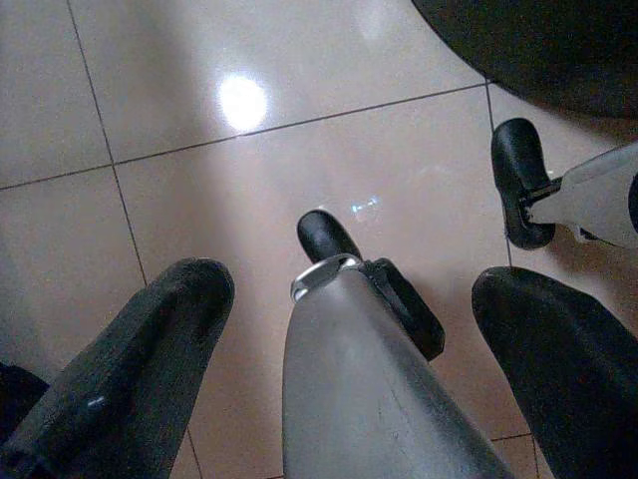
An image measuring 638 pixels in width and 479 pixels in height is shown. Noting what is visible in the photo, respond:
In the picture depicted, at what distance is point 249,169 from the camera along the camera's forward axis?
1.877 ft

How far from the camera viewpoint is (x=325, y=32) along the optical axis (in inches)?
21.49

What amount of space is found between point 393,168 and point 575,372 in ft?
1.706

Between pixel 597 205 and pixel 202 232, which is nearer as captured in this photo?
pixel 597 205

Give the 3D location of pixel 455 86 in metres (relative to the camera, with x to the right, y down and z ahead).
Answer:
(0.181, -0.207, 0.549)

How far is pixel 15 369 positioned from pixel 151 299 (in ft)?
2.220

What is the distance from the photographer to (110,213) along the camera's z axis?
1.912ft

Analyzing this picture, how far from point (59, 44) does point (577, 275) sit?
791mm

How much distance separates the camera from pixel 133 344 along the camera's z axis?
0.065 metres

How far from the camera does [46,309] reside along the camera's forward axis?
1.988ft

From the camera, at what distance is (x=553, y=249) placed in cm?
57.3

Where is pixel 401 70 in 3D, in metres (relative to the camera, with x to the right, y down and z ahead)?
(0.108, -0.229, 0.550)

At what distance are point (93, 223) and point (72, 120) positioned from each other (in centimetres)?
14.6

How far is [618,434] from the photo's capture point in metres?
0.060

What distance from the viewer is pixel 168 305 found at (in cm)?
7.5

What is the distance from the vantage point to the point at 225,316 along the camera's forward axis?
0.369 ft

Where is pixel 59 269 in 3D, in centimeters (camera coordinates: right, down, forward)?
(-38.7, 4.6, 59.6)

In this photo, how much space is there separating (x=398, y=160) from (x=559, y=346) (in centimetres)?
51.7

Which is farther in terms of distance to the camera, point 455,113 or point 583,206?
point 455,113

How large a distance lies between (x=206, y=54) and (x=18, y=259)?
1.346 feet
